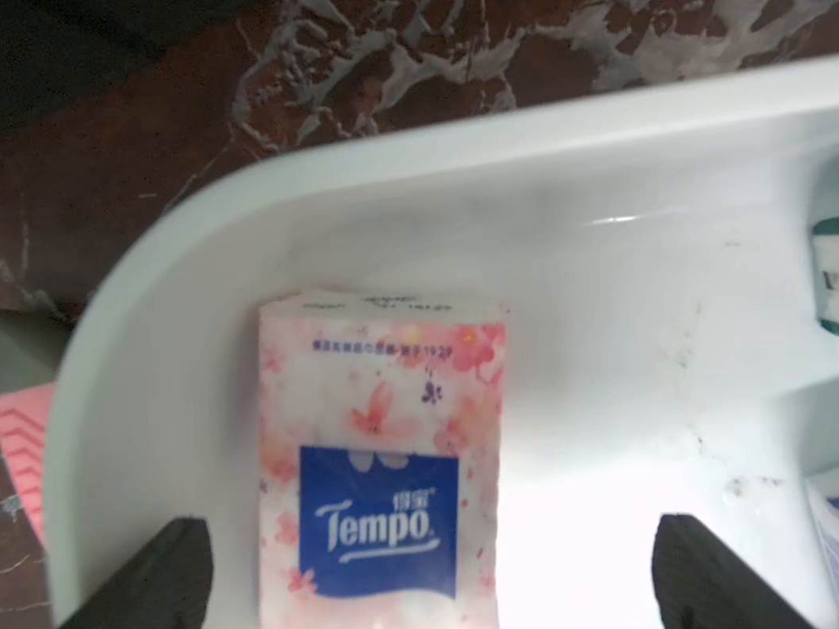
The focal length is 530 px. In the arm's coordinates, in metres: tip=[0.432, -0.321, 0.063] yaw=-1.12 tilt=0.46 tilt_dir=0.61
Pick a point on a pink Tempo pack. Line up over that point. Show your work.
Pink Tempo pack: at (381, 503)
Spot straight below the gripper: (434, 507)
Error right in the picture ≈ -0.011 m
Error up in the picture ≈ 0.000 m
Picture right, in the arm's axes = (cos(yaw), sin(yaw)) = (cos(-1.12), sin(-1.12)) = (0.436, -0.900)
Picture up, in the arm's axes = (-sin(yaw), cos(yaw)) = (0.900, 0.436)
Move = error right * picture right + error up * picture up = -0.011 * (0.436, -0.900) + 0.000 * (0.900, 0.436) = (-0.005, 0.010) m
Target = tip + move = (0.432, -0.321) + (-0.005, 0.010) = (0.427, -0.311) m
Length of the move = sqrt((-0.005)^2 + 0.010^2) = 0.011 m
Already lined up (within 0.02 m)? 0.011 < 0.02, so yes
